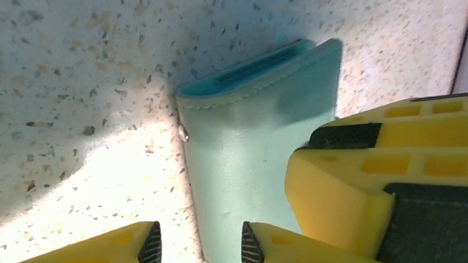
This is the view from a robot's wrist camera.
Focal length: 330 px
how far to strafe and how far to raise or lower to aim at the card holder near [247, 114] right by 1.5 centimetres and up by 2.1 centimetres
Would moving the gripper 8.7 centimetres in its pointing direction leave it still before the card holder? (yes/no) no
